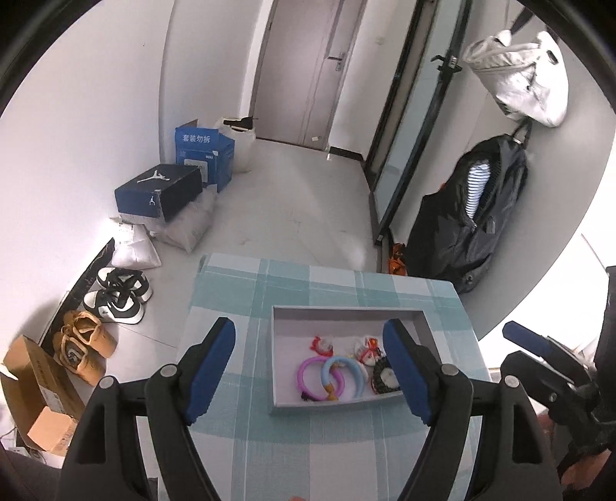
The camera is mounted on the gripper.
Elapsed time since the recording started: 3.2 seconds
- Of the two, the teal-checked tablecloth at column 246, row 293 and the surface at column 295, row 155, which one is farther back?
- the surface at column 295, row 155
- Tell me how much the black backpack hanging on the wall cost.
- The photo doesn't show what the backpack cost, so I can't tell.
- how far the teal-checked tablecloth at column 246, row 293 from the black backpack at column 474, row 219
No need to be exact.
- 20 in
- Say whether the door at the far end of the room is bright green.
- No, it's greyish.
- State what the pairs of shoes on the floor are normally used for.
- Wearing on the feet.
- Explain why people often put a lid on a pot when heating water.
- A lid keeps heat and steam in, so the water boils sooner.
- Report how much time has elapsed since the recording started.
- 3.2 seconds have elapsed since the recording started.
